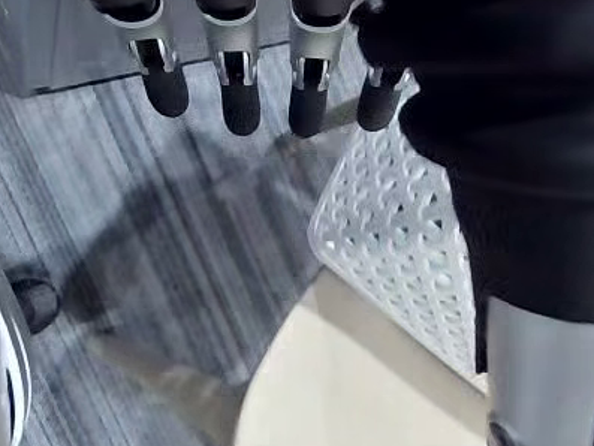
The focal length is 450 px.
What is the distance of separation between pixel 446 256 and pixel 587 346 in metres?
0.14

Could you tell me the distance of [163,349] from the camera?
608 millimetres

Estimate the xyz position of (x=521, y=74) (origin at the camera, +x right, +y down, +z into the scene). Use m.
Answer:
(0.025, -0.016, 0.047)

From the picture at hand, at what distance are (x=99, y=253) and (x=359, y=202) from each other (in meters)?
0.45

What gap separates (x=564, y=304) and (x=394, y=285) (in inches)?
6.82

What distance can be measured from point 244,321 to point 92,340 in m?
0.19

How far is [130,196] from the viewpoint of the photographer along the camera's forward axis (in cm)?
60.8

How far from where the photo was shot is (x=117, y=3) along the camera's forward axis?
4.29 inches

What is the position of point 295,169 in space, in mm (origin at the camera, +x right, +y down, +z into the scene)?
(-2, -84, 711)

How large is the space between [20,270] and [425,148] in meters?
0.59

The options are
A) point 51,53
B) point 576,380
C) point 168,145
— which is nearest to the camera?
point 576,380

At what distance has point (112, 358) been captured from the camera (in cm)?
58.3

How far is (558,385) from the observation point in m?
0.06

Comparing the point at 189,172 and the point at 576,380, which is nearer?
the point at 576,380

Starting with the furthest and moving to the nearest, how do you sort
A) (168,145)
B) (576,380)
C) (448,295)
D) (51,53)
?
1. (168,145)
2. (51,53)
3. (448,295)
4. (576,380)

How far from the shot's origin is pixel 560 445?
0.226 ft

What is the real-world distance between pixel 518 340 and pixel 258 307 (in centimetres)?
61.3

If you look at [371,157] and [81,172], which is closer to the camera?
[371,157]

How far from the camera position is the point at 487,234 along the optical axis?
0.06 metres

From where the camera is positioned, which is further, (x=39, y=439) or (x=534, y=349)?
(x=39, y=439)

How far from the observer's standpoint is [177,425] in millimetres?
607

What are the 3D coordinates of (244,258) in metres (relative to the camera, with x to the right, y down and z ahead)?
(-0.075, 0.050, 0.662)

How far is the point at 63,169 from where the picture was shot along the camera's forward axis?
57.8cm
